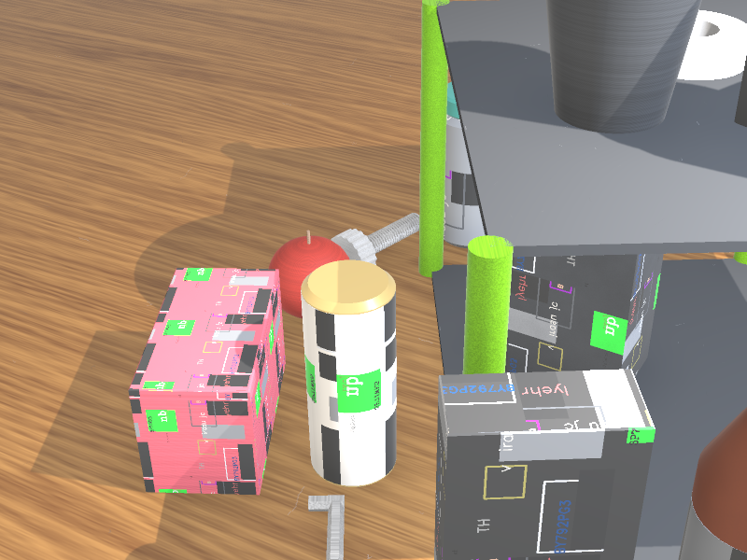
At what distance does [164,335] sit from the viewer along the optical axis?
64.1 cm

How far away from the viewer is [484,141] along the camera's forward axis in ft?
1.771

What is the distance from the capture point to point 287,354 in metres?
0.757

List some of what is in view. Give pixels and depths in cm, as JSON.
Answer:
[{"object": "bolt", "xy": [377, 240], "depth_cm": 84.4}, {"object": "can", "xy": [350, 371], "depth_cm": 58.9}]

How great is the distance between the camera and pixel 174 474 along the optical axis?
63.1cm

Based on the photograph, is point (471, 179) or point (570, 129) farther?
point (471, 179)

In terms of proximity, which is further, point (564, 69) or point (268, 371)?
point (268, 371)

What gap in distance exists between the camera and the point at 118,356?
2.487 ft

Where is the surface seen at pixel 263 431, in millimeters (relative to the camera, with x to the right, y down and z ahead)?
(-67, 93, 649)

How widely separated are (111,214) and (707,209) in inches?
23.54

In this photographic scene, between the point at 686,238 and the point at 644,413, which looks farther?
the point at 686,238

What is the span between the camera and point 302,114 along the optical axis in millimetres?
1115

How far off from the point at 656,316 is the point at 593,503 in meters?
0.373

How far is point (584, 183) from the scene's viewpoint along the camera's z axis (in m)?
0.499

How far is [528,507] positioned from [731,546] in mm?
92

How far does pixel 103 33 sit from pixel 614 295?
2.958 feet

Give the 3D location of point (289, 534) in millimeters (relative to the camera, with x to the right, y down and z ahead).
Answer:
(-48, 146, 610)

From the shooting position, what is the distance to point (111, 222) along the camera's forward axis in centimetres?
92.3
